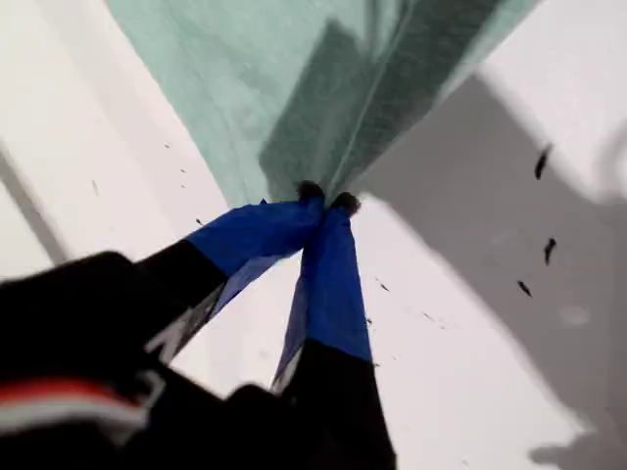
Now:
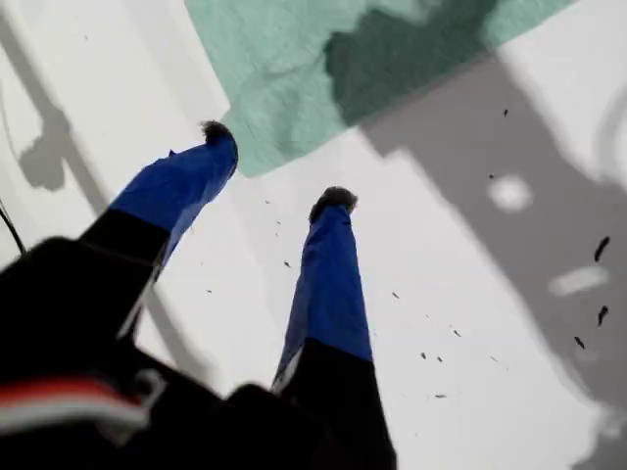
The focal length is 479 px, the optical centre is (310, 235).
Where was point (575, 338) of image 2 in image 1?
[519, 284]
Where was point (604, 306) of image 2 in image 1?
[552, 239]
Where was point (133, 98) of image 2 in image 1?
[21, 35]
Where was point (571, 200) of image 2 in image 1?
[502, 104]
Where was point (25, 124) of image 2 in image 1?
out of view
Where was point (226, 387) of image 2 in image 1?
hidden
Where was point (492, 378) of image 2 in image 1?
[433, 342]
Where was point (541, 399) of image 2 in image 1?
[489, 366]
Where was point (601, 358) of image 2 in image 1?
[553, 311]
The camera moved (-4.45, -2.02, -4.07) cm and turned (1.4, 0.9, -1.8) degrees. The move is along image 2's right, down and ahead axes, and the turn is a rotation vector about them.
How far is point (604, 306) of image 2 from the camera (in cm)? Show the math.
Same point in image 1: (552, 239)
Lens distortion: small
Corrected for the turn = (552, 239) rotated by (-1.4, -0.9, 1.8) degrees = (542, 258)
Parallax in x = 542 - 604 = -62 px
Pixels from centre = 542 - 310 = 232 px
Depth = (focal length * move right - pixels from centre * move ahead) / parallax = (479 * (-4.45) - 232 * (-4.07)) / (-62) = (-2131.55 - (-944.24)) / (-62) = -1187.31 / (-62) = 19.2 cm
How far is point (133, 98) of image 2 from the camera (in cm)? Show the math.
Same point in image 1: (21, 35)
Lens distortion: small
Corrected for the turn = (21, 35) rotated by (-1.4, -0.9, 1.8) degrees = (20, 38)
Parallax in x = 20 - 133 = -113 px
Pixels from centre = 20 - 310 = -290 px
Depth = (focal length * move right - pixels from centre * move ahead) / parallax = (479 * (-4.45) - (-290) * (-4.07)) / (-113) = (-2131.55 - 1180.3) / (-113) = -3311.85 / (-113) = 29.3 cm
